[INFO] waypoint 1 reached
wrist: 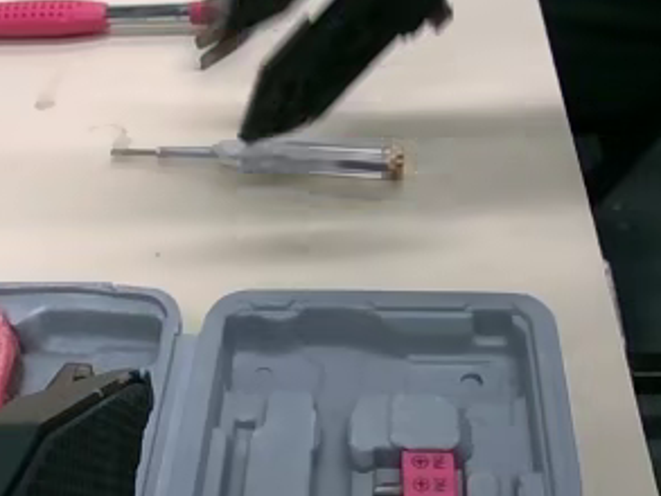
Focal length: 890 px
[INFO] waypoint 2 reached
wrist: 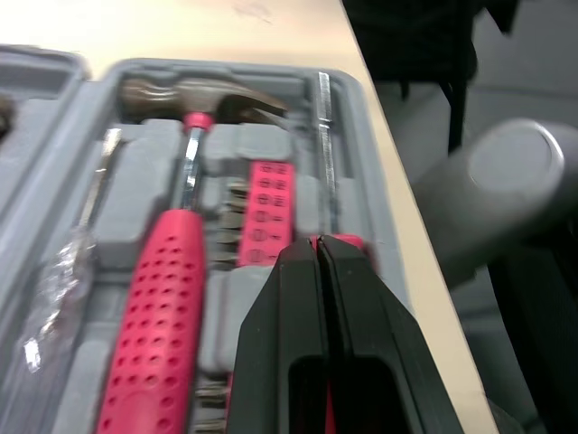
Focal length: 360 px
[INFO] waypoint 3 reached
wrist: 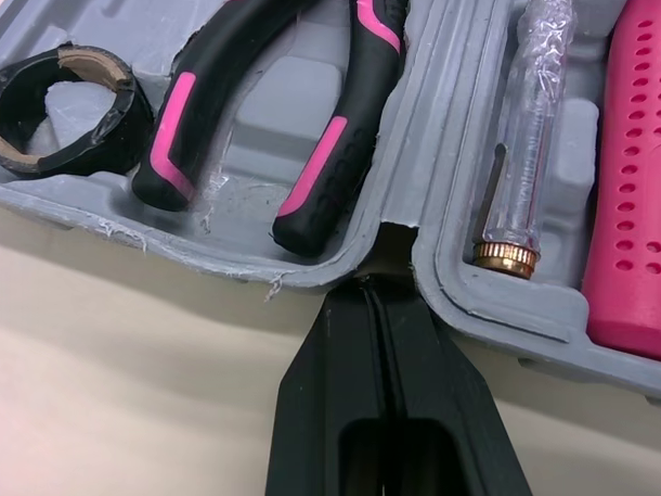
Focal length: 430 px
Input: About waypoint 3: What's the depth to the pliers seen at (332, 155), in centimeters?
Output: 9.7
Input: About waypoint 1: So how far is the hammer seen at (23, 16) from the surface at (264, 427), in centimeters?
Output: 28.7
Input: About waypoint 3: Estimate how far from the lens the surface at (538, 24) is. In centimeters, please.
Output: 10.6
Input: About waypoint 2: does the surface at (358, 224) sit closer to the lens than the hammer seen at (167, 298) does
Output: no
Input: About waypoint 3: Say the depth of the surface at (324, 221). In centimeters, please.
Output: 9.5
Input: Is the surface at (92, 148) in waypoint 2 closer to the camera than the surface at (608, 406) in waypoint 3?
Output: no
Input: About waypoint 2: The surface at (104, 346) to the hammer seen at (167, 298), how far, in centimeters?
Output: 2.2
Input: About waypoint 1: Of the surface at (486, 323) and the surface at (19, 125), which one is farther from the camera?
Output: surface at (19, 125)
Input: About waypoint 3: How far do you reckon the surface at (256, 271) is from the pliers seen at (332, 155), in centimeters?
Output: 3.2
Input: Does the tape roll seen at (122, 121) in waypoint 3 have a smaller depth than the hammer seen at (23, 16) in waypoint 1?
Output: yes
